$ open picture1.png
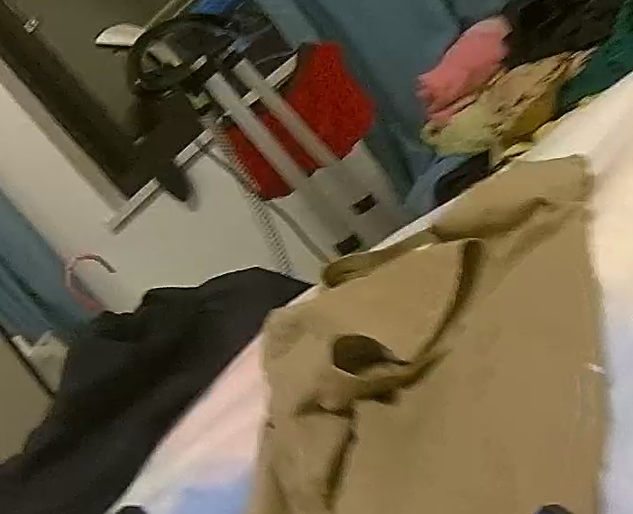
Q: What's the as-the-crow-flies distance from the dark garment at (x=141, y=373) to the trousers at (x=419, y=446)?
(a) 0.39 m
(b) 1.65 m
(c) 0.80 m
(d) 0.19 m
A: (a) 0.39 m
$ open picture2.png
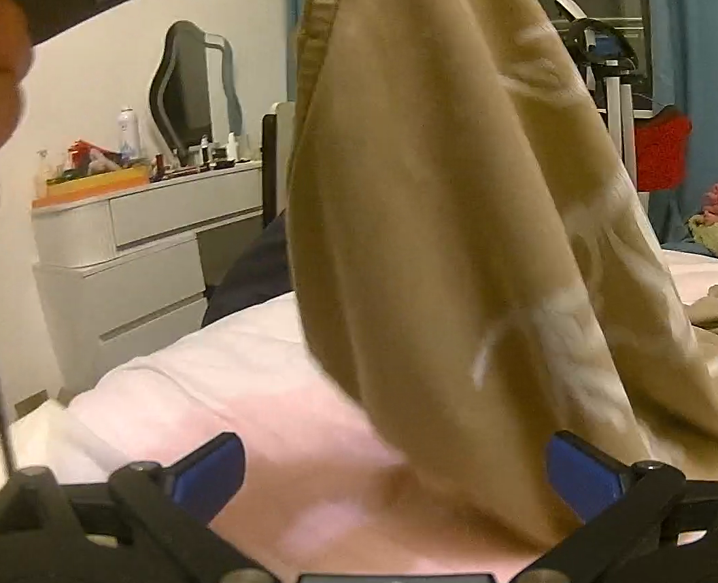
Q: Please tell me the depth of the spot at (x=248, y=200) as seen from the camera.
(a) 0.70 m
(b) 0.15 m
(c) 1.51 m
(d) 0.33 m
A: (c) 1.51 m
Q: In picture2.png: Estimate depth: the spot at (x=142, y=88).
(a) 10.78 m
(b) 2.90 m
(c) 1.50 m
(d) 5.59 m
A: (c) 1.50 m
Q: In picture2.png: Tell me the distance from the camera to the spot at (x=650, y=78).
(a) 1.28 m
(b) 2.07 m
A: (a) 1.28 m
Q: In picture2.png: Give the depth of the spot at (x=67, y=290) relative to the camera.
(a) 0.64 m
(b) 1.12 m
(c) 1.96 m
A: (b) 1.12 m
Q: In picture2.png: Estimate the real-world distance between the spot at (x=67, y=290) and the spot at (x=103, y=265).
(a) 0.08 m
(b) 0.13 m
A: (b) 0.13 m
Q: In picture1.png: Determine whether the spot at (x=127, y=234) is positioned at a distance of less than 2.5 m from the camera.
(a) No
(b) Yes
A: (b) Yes
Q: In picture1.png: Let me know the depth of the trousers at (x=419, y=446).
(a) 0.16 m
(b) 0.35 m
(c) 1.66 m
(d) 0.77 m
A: (b) 0.35 m
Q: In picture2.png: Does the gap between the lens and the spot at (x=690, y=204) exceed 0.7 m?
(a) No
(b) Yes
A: (b) Yes
